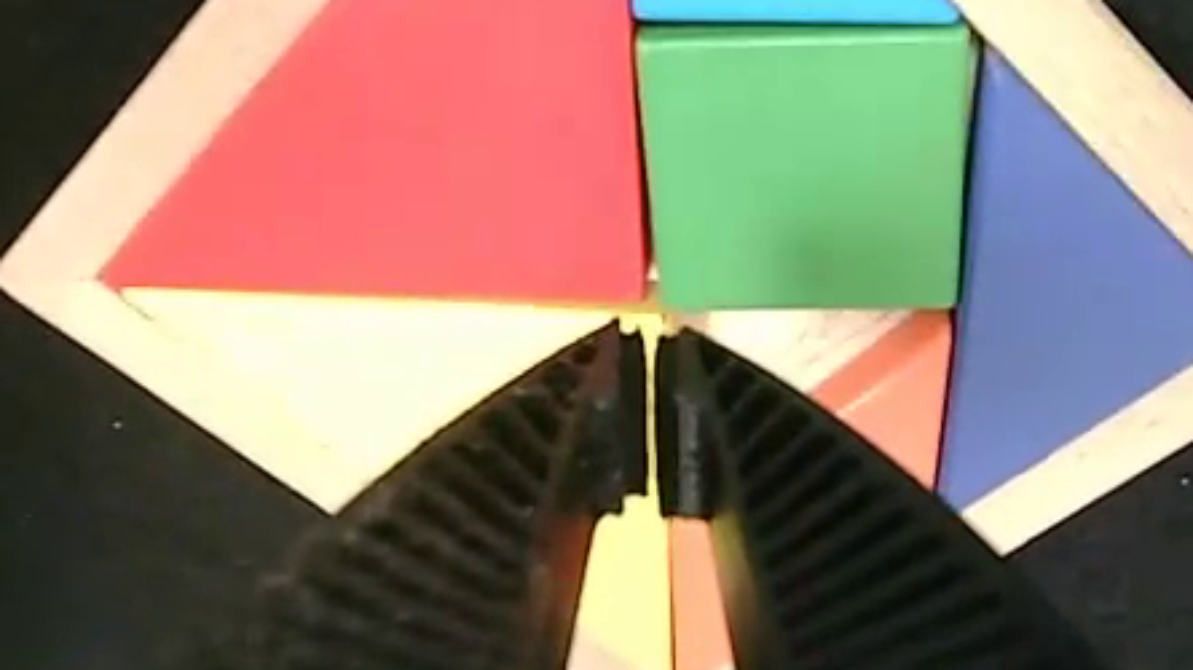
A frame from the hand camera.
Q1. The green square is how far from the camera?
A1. 140 mm.

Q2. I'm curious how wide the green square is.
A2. 37 mm.

